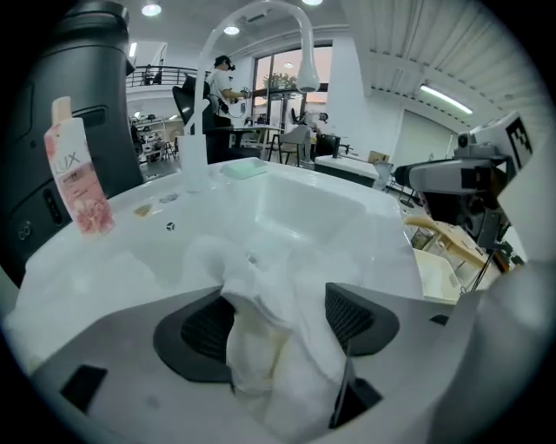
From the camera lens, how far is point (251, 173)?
0.339 m

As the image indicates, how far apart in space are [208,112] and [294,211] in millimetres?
1309

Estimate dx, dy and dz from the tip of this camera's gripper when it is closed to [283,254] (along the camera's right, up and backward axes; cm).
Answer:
(-0.3, -2.8, -21.2)

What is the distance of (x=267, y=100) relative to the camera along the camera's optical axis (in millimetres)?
4304

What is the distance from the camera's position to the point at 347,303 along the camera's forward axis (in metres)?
0.062

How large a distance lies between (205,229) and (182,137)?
0.188 m

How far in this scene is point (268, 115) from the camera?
466.6 centimetres

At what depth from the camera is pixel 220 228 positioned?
0.292m

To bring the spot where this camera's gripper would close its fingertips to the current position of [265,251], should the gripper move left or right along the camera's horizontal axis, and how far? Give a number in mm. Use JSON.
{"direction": "left", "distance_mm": 50}

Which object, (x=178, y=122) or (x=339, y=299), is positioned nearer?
(x=339, y=299)

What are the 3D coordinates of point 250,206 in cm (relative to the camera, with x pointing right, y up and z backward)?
(-8.8, 4.3, -36.4)

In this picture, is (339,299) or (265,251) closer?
(339,299)

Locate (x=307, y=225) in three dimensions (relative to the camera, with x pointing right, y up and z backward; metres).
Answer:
(0.072, -0.009, -0.355)

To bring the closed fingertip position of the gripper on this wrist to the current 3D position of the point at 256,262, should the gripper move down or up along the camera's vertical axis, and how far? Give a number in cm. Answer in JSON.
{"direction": "down", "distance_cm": 4.3}

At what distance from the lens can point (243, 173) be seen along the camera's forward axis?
0.322 m

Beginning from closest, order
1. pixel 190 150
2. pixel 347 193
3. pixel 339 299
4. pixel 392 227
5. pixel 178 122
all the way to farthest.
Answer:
pixel 339 299 < pixel 392 227 < pixel 190 150 < pixel 347 193 < pixel 178 122

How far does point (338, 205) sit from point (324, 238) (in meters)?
0.095

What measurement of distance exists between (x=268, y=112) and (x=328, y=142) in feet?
11.037

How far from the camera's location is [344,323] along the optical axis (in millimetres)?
62

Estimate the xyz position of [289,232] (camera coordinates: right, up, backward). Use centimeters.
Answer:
(2.3, -3.2, -37.7)

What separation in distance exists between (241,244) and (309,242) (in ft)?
0.595

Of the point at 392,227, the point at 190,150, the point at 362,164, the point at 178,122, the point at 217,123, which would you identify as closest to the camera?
the point at 392,227

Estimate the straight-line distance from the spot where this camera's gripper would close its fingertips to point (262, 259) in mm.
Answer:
209

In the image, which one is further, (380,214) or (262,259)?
(262,259)

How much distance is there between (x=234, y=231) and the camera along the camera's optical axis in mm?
328

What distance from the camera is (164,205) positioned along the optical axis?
195 mm

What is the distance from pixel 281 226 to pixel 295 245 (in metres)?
0.078
